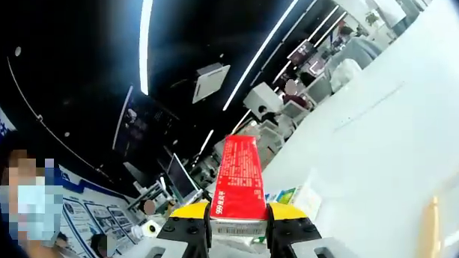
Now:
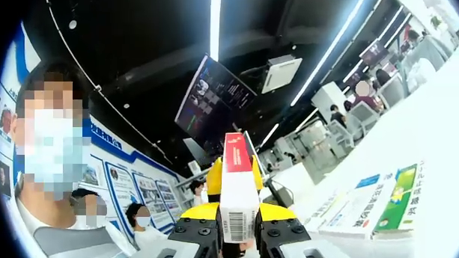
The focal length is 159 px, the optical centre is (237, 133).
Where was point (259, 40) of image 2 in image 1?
[187, 52]
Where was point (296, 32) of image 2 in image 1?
[225, 40]
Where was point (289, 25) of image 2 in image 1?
[217, 33]
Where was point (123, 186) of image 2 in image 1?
[80, 219]
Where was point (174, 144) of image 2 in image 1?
[116, 166]
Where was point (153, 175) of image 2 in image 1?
[104, 201]
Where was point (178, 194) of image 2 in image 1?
[131, 216]
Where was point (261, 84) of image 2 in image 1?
[191, 95]
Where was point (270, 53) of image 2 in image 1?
[198, 63]
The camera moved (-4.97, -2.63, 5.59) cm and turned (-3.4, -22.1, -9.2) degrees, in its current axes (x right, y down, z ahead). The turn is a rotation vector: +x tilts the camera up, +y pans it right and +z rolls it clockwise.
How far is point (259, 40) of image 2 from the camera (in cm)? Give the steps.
Match in image 1: (187, 52)
Lens distortion: too large to triangulate
Estimated depth ≈ 249.7 cm
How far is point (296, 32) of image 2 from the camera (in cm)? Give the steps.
Match in image 1: (225, 40)
Lens distortion: too large to triangulate
Estimated depth ≈ 261.0 cm
